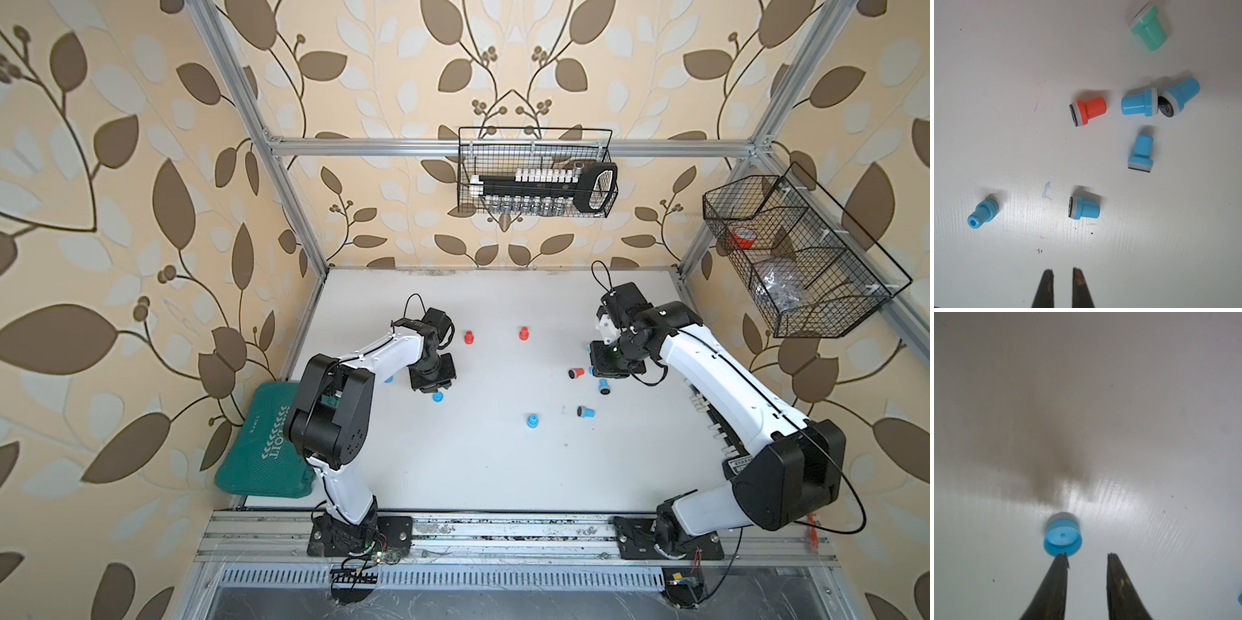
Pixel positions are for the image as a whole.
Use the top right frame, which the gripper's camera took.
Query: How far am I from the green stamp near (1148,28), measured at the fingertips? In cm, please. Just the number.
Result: 21.3
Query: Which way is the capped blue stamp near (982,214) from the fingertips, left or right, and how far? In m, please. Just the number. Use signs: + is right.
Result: -0.102
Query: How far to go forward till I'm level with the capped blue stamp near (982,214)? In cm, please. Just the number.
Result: 13.5
